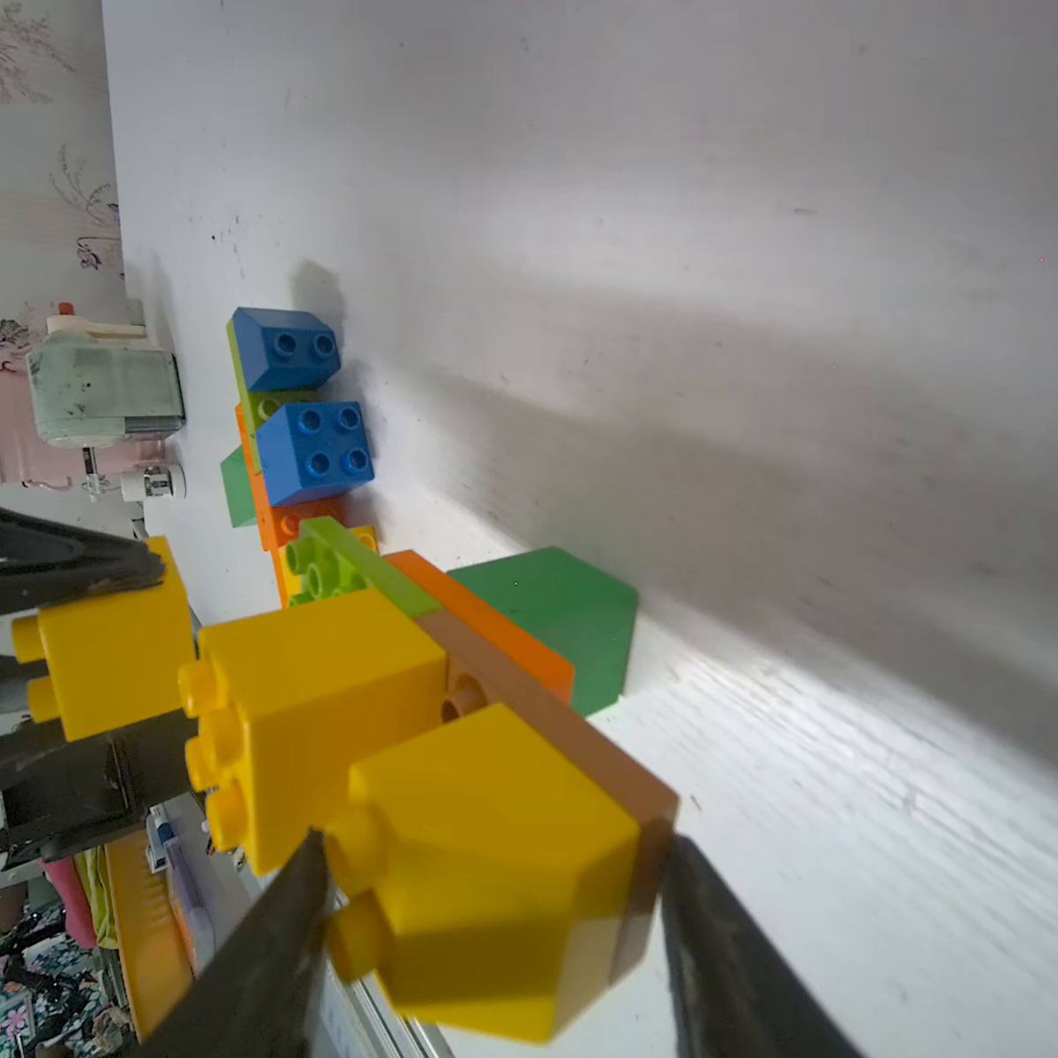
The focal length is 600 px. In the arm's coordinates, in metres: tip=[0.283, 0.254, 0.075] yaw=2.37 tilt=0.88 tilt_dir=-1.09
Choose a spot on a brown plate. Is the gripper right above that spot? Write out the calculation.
Brown plate: at (552, 729)
Spot straight below the gripper: (717, 714)
Offset right in the image ≈ 0.006 m (as if seen from straight overhead; perspective puts the point's pixel left of the landing spot)
Offset up in the image ≈ 0.024 m (as if seen from straight overhead; perspective puts the point's pixel below the landing spot)
Image right, in the arm's axes = (cos(yaw), sin(yaw)) = (cos(2.37), sin(2.37)) = (-0.717, 0.697)
Image up, in the arm's axes = (-sin(yaw), cos(yaw)) = (-0.697, -0.717)
Move = offset right · image right + offset up · image up = 0.006 · (-0.717, 0.697) + 0.024 · (-0.697, -0.717) = (-0.021, -0.013) m
Target = tip + move = (0.283, 0.254) + (-0.021, -0.013) = (0.262, 0.241) m
Length of the move = √((-0.021)² + (-0.013)²) = 0.025 m
Lined up (within 0.02 m)? 0.025 ≥ 0.02, so no
